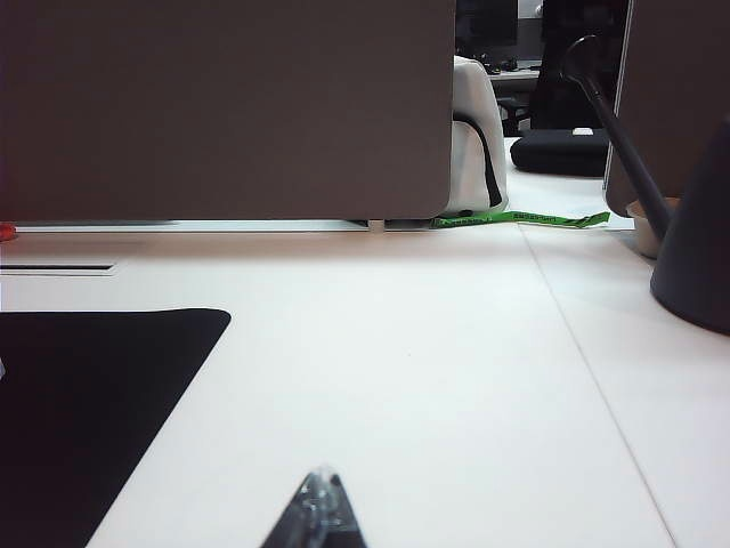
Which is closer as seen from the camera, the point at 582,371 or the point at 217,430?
the point at 217,430

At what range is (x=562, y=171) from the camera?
98.3 cm

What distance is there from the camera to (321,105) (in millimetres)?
655

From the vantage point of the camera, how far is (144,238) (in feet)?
2.43

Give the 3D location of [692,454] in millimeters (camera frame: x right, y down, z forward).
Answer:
(205, 116, 331)

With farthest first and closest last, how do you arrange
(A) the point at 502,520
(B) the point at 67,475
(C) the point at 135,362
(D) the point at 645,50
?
(D) the point at 645,50 → (C) the point at 135,362 → (B) the point at 67,475 → (A) the point at 502,520

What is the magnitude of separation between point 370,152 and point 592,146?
0.49 m

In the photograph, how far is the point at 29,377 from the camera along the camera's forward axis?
43.1cm

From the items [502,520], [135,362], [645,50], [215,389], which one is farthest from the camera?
[645,50]

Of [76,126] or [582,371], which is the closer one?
[582,371]

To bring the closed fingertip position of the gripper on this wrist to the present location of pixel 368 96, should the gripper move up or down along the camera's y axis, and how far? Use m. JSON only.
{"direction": "up", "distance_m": 0.255}

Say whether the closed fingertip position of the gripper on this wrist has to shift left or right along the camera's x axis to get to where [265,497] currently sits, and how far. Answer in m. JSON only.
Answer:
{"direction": "left", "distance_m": 0.055}

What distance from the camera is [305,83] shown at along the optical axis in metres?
0.65

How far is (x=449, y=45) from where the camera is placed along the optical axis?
0.61 meters

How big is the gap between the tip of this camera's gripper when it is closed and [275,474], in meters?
0.26

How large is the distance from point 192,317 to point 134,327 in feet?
0.17

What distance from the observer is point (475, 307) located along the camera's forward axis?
0.52 meters

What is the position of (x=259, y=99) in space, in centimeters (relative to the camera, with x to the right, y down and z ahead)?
(-14.2, -21.8, 65.9)

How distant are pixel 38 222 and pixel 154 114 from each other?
0.917ft

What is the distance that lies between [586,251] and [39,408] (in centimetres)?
58.5

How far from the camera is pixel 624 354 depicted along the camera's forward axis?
43.7cm

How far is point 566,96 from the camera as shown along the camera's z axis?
9.921 ft

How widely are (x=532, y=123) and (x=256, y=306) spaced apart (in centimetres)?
307.0

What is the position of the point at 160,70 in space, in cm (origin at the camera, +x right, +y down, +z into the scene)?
(-26.5, -25.4, 65.5)

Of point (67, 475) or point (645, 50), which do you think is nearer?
point (67, 475)

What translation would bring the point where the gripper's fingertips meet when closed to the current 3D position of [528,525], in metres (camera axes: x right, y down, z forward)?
(0.096, 0.103, 0.192)

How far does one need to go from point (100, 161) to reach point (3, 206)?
0.18 m
